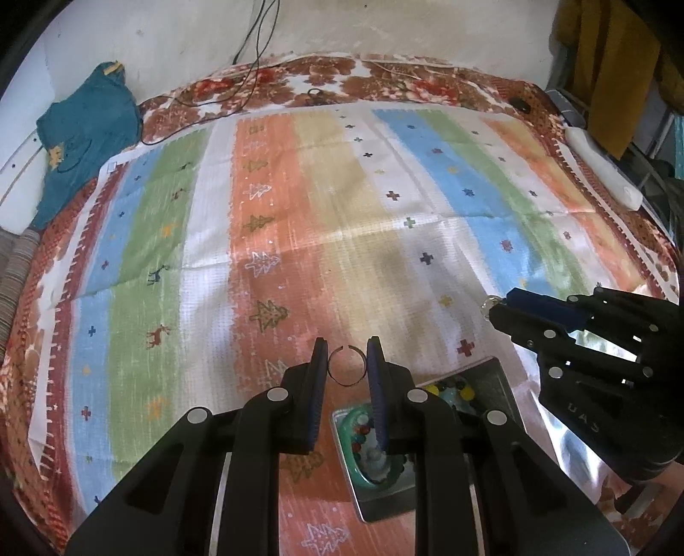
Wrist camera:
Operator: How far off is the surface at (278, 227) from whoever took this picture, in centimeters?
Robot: About 32.3 centimeters.
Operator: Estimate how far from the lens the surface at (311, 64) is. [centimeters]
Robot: About 60.6 centimeters from the camera.
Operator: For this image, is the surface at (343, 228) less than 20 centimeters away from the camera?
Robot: no
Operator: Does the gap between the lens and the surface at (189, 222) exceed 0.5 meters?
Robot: no
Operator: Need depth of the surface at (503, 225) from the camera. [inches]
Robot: Its depth is about 13.8 inches.
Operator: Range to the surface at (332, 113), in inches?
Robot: The depth is 20.0 inches.
